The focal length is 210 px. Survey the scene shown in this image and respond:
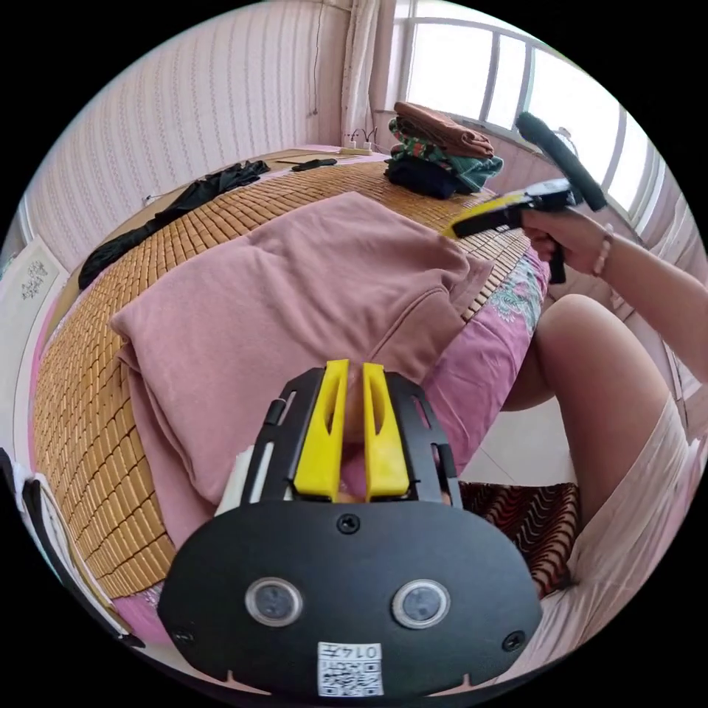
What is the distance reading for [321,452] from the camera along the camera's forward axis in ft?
0.232

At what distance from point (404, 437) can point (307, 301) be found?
0.194 metres

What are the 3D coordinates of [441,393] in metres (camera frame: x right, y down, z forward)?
(0.090, 0.035, 0.211)

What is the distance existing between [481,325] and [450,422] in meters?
0.150

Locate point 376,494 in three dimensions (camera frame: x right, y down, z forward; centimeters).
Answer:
(0.6, 4.4, 6.0)

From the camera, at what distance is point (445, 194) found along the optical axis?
0.507m

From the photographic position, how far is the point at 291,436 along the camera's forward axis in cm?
7.5

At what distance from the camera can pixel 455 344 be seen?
23.8 centimetres

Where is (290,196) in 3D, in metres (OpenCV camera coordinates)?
(-0.195, -0.476, 0.475)

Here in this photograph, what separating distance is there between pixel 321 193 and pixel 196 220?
40.4cm

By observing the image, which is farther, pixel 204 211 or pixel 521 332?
pixel 204 211

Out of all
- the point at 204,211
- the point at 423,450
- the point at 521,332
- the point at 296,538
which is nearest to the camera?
the point at 296,538

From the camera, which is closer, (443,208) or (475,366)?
(475,366)

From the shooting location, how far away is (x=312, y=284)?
0.777 feet

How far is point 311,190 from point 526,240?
690 millimetres

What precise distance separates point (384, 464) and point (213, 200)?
0.961 metres

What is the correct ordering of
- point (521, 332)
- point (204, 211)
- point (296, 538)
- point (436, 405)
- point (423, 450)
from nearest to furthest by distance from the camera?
point (296, 538) < point (423, 450) < point (436, 405) < point (521, 332) < point (204, 211)

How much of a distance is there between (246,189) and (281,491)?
92.4cm

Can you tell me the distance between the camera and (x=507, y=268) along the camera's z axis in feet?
1.149

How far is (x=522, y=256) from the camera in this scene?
399mm

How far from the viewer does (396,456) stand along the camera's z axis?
7.0 centimetres

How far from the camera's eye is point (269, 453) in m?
0.068

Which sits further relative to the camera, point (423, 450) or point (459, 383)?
point (459, 383)
